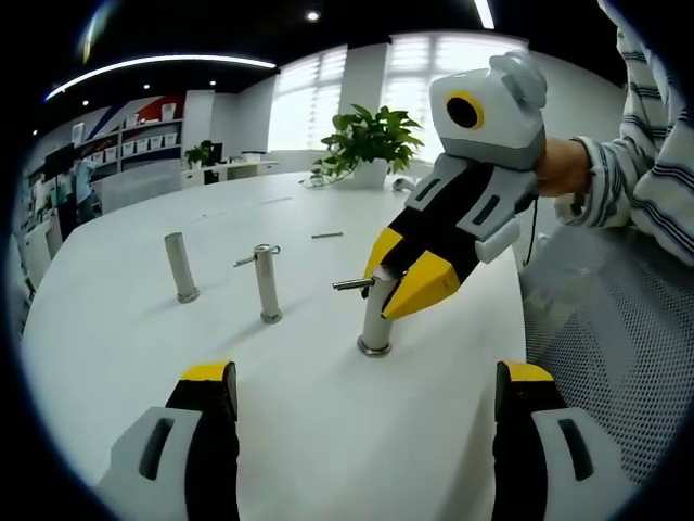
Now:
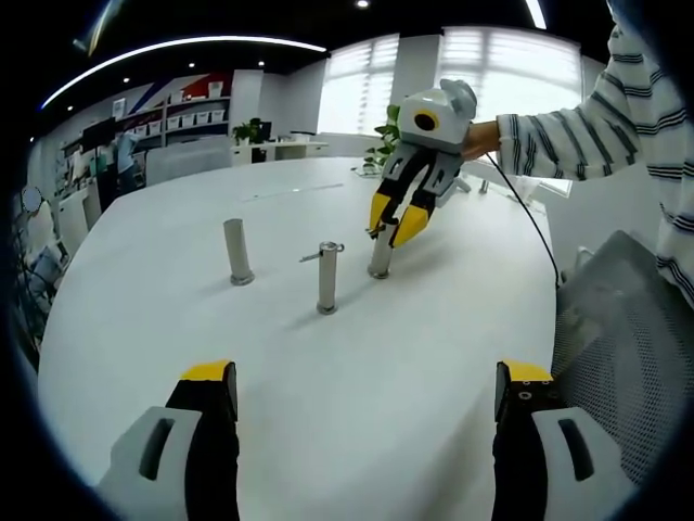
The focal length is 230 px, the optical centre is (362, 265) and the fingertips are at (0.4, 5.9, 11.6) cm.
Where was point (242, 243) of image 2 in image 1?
[183, 256]
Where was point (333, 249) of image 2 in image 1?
[266, 250]
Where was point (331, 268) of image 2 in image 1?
[267, 270]
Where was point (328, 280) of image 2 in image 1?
[267, 285]
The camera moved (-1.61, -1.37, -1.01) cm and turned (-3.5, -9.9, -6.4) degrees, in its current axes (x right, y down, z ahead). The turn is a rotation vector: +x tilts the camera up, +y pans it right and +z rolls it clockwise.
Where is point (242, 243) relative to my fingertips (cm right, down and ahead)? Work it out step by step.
Match in image 1: (183, 256)
Lens distortion: too large to triangulate
Depth ≈ 19.9 cm
Right of the camera ≈ -11.5 cm
Down from the camera ≈ -2.1 cm
From the fingertips = (right, down, depth) - fingertips = (-11.5, -2.1, 19.9) - (0.4, 5.9, 11.6) = (-11.9, -8.0, 8.3) cm
Between the fingers? no
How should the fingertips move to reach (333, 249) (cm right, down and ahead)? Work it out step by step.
Match in image 1: (266, 250)
Lens distortion: too large to triangulate
Depth ≈ 16.9 cm
Right of the camera = (x - centre x) × depth / focal length = (333 - 362) × 16.9 / 230 = -2.1 cm
Down from the camera = (y - centre y) × depth / focal length = (249 - 265) × 16.9 / 230 = -1.2 cm
From the fingertips = (right, down, depth) - fingertips = (-2.1, -1.2, 16.9) - (0.4, 5.9, 11.6) = (-2.5, -7.1, 5.3) cm
Between the fingers? no
